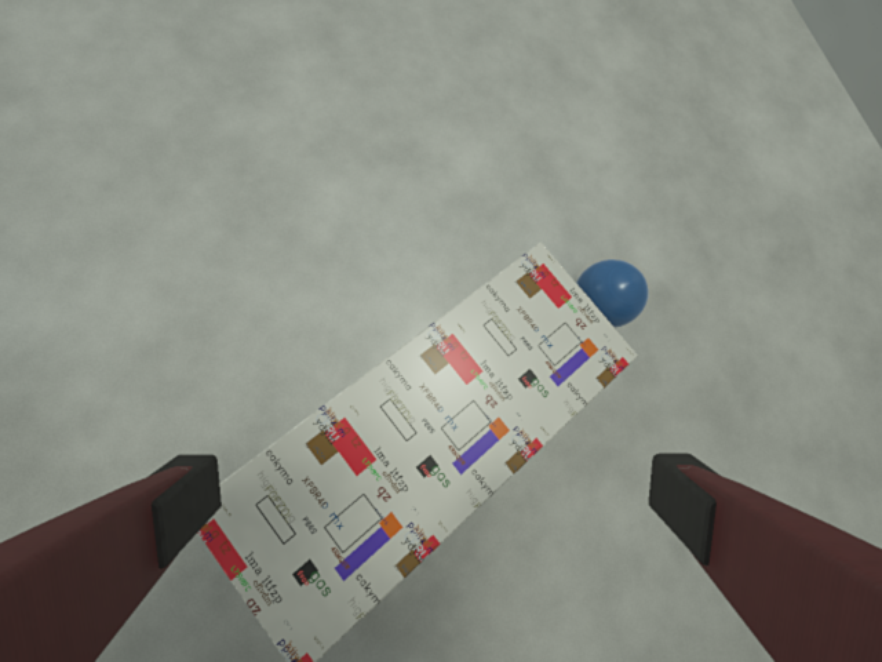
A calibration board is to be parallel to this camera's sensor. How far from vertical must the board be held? 74 degrees
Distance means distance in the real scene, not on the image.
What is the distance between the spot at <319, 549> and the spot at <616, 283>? 20 cm
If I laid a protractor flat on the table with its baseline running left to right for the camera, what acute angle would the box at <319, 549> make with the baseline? 39 degrees
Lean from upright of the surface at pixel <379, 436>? 90 degrees
